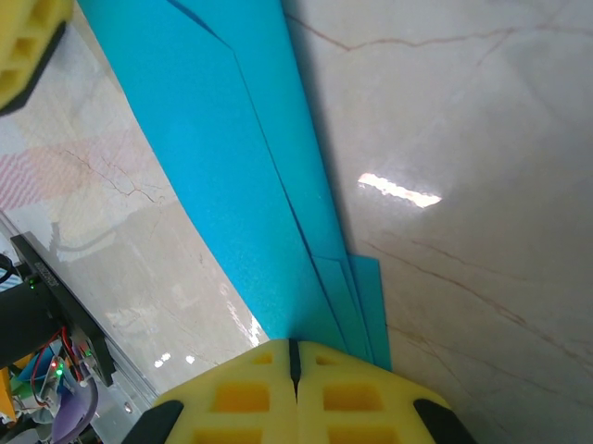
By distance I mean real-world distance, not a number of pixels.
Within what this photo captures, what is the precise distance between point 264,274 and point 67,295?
0.30 meters

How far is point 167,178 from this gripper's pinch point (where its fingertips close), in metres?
0.06

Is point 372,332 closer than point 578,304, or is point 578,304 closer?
point 578,304

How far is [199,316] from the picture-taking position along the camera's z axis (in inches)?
5.19

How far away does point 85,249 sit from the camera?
0.691 feet

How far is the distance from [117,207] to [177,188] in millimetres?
61

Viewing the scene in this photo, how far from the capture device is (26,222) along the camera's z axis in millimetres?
327

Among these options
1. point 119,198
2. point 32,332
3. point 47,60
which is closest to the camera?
point 47,60

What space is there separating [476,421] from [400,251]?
34 mm

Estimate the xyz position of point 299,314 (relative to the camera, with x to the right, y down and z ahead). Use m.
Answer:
(0.002, 0.021, 0.084)

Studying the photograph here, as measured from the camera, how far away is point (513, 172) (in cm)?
4.4

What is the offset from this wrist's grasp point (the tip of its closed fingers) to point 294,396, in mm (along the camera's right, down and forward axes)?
(-1, -5, -29)

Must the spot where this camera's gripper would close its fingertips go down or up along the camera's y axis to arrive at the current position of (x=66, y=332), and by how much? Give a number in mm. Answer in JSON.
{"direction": "down", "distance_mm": 63}

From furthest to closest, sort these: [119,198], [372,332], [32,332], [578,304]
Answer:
[32,332] > [119,198] > [372,332] > [578,304]

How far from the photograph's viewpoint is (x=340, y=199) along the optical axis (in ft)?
0.21

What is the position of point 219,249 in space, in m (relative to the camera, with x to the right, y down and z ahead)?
(-0.020, 0.007, 0.098)

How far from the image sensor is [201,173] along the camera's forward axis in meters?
0.09

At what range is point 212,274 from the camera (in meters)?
0.11

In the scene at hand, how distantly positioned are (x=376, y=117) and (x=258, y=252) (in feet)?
0.14

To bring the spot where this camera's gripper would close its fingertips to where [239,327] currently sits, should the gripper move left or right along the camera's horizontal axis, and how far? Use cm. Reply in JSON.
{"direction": "left", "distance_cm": 1.8}

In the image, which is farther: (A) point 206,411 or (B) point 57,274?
(B) point 57,274

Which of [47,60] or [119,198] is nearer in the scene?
[47,60]

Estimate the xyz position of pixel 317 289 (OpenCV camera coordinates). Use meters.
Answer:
(0.005, 0.014, 0.076)

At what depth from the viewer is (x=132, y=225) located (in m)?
0.14

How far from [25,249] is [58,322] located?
9.6cm

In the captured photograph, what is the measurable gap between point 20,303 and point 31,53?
11.42 inches

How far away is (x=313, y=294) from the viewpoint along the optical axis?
0.254ft
